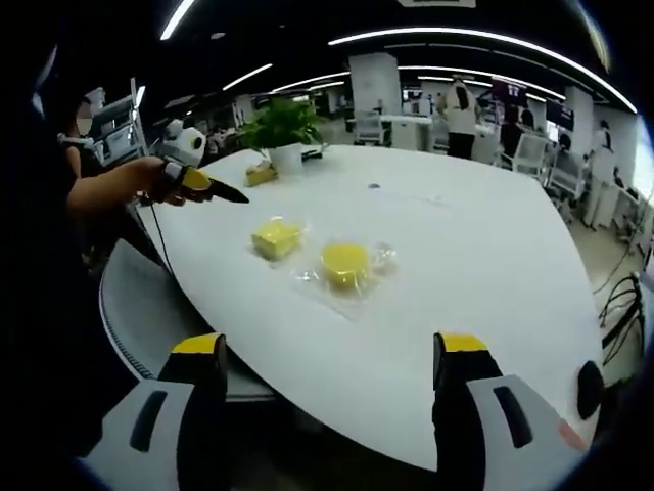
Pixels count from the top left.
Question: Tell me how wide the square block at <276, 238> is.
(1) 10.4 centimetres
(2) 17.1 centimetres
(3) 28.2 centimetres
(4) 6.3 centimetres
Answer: 1

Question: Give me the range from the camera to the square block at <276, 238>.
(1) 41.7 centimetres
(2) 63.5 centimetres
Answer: 1

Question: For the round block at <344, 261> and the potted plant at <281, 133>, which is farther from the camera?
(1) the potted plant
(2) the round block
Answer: 1

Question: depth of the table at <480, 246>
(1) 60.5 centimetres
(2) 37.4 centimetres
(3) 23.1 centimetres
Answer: 2

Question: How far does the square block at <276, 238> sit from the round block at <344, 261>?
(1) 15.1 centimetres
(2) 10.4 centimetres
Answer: 1

